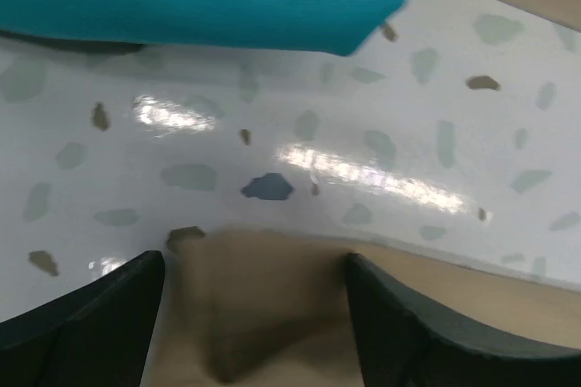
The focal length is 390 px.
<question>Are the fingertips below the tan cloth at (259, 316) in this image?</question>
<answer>No.</answer>
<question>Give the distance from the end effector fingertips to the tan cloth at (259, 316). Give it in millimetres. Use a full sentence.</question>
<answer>Distance from the claw tips to the tan cloth at (259, 316) is estimated at 27 mm.</answer>
